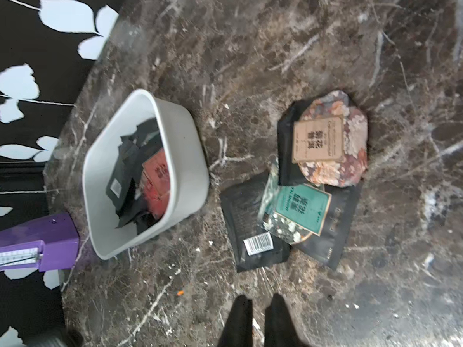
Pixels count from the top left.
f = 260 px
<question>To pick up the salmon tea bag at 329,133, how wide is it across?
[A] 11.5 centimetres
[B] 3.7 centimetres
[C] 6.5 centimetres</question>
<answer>C</answer>
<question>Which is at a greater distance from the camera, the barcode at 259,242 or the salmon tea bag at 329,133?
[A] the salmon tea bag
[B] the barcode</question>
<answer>B</answer>
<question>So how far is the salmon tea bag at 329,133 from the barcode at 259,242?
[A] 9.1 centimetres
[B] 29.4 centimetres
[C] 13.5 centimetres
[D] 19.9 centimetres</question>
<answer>C</answer>
